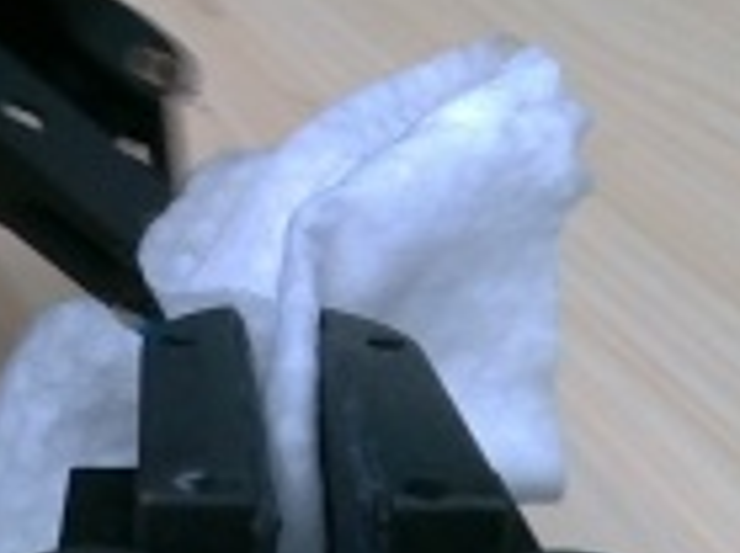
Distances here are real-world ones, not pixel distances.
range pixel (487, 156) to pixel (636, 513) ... 0.107 m
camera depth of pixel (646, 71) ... 0.301 m
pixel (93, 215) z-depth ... 0.141 m
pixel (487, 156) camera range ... 0.113 m
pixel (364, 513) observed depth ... 0.074 m
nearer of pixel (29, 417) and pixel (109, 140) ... pixel (29, 417)
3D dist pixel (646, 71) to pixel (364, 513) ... 0.245 m
